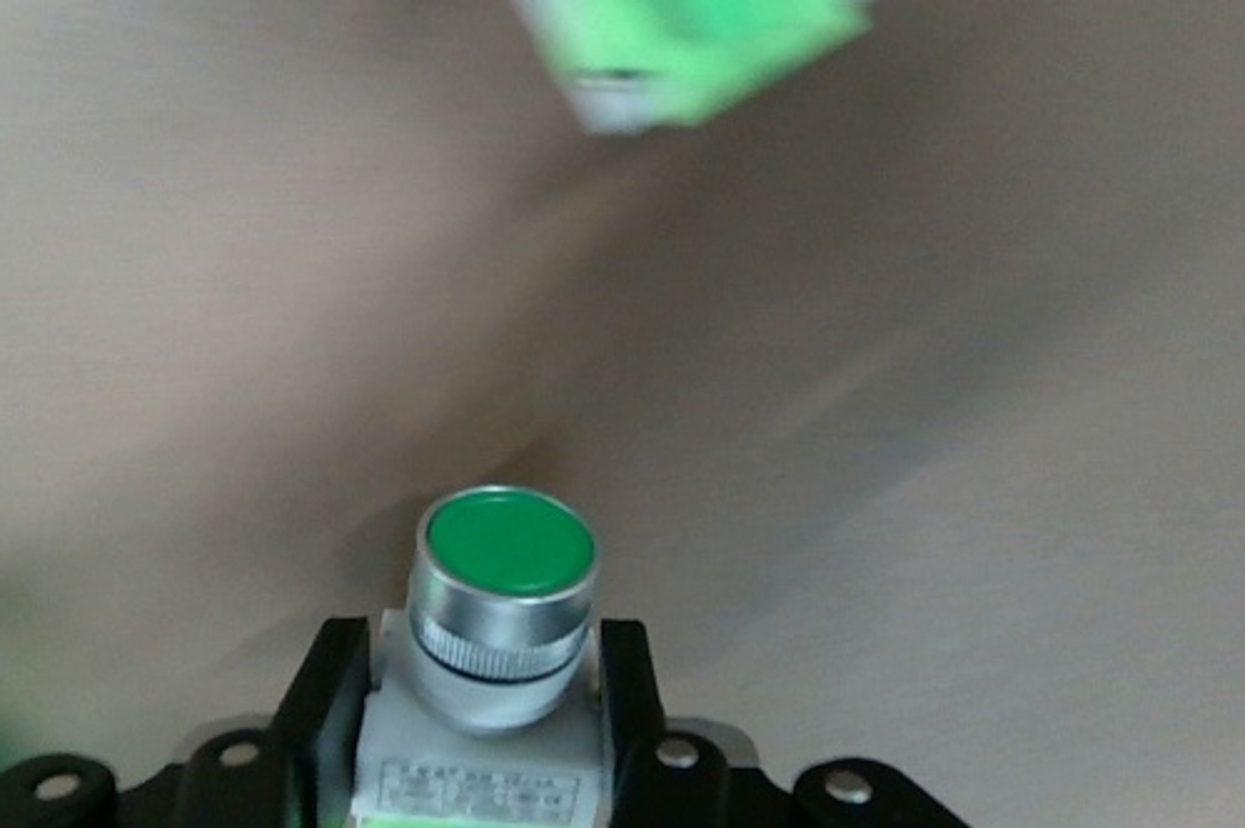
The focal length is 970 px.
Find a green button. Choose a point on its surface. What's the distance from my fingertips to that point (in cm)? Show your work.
Where the fingertips would meet: at (481, 675), depth ≈ 16.4 cm
Green button: at (502, 537), depth ≈ 13.6 cm
Ahead = object depth − fingertip depth = 13.6 − 16.4 = -2.8 cm
Right of the fingertips ≈ 0.5 cm
Down from the fingertips ≈ -3.0 cm
Straight-line distance = √(ahead² + right² + down²) = √((-2.8)² + 0.5² + (-3.0)²) = 4.1 cm
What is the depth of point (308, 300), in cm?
14.7
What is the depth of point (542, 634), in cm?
13.0
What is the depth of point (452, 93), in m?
0.14
